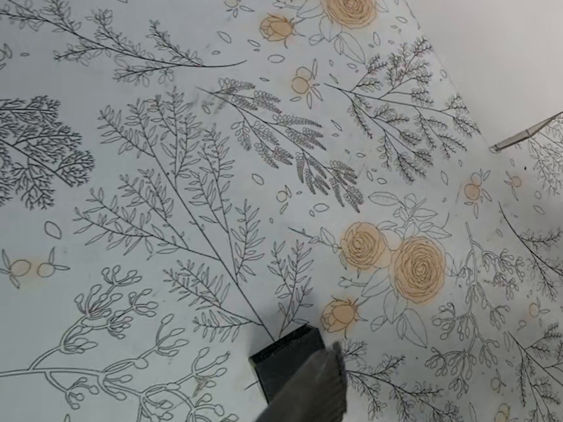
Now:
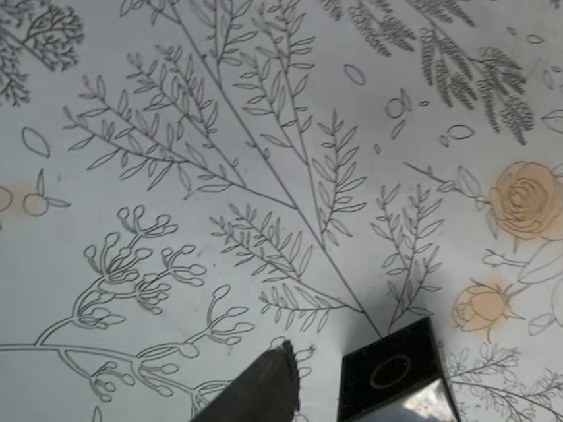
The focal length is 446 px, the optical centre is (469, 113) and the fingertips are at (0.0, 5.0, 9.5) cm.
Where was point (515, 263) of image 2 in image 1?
[359, 284]
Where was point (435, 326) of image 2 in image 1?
[310, 331]
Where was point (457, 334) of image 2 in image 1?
[324, 335]
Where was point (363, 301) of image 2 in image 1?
[262, 317]
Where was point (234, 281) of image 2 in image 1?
[176, 311]
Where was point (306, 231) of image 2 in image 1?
[226, 274]
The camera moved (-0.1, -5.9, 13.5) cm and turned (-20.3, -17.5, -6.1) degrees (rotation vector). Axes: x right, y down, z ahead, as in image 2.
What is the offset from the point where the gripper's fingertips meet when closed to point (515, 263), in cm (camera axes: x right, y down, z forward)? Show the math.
Same point in image 1: (359, 284)
Lens distortion: small
Without the rotation = (359, 284) rotated by (20.3, 17.5, 6.1) degrees = (493, 111)
Shift in y = 111 − 263 = -152 px
Pixels from centre = 111 − 113 = -2 px
Depth = (focal length × move down − pixels from centre × move ahead) / shift = (446 × (-5.9) − (-2) × 13.5) / (-152) = (-2631.4 − (-27)) / (-152) = -2604.4 / (-152) = 17.1 cm
Right of the camera ≈ 1.8 cm
Down from the camera ≈ 5.4 cm
Offset = (right, down, depth) − fingertips = (1.8, 5.4, 17.1) − (0.0, 5.0, 9.5) = (1.8, 0.4, 7.6) cm
If I closed now, would that point be between the fingertips? no
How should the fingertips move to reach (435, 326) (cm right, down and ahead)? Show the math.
Same point in image 1: (310, 331)
Lens distortion: small
Without the rotation = (310, 331) rotated by (20.3, 17.5, 6.1) degrees = (450, 142)
Shift in y = 142 − 326 = -184 px
Pixels from centre = 142 − 113 = 29 px
Depth = (focal length × move down − pixels from centre × move ahead) / shift = (446 × (-5.9) − 29 × 13.5) / (-184) = (-2631.4 − 391.5) / (-184) = -3022.9 / (-184) = 16.4 cm
Right of the camera ≈ -1.3 cm
Down from the camera ≈ 7.3 cm
Offset = (right, down, depth) − fingertips = (-1.3, 7.3, 16.4) − (0.0, 5.0, 9.5) = (-1.3, 2.3, 6.9) cm
If I closed now, would that point be between the fingertips? no
